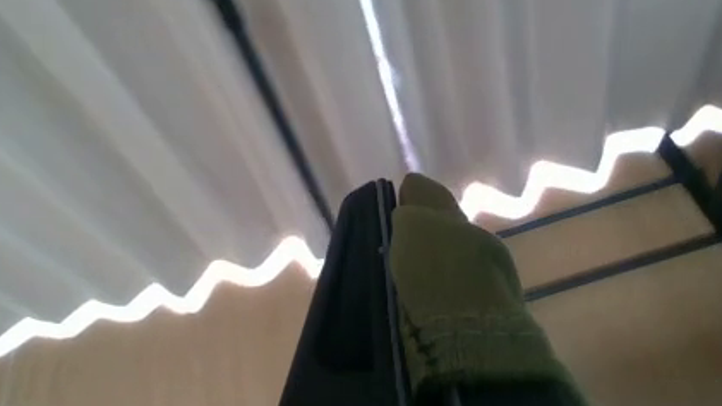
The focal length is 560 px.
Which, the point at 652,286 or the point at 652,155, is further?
the point at 652,155

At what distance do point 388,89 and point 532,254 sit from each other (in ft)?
1.702

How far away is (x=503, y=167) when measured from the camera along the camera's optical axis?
1227 mm

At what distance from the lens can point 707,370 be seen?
102.3 cm

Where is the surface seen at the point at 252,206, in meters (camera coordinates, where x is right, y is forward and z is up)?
(-0.239, 1.231, -0.006)

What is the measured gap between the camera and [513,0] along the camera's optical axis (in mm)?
927

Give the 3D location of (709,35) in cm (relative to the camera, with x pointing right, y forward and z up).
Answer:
(65.3, 108.1, 31.6)

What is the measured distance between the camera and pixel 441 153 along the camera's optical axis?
1177mm

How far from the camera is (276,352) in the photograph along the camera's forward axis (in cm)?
127.3

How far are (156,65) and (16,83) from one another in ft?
0.727

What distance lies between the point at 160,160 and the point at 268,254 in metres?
0.409

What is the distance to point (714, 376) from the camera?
1.015 metres

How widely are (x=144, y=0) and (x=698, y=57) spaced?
1021 mm

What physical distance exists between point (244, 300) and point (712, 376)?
99.5 cm

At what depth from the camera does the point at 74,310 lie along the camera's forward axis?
4.594 ft

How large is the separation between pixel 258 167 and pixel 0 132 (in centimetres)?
44.7

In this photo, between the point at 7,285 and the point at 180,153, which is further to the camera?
the point at 7,285

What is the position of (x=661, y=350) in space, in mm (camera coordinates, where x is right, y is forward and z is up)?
(564, 1064, -278)

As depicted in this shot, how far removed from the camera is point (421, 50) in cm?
96.8

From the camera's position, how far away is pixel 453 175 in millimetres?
1254

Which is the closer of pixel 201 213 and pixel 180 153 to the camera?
pixel 180 153
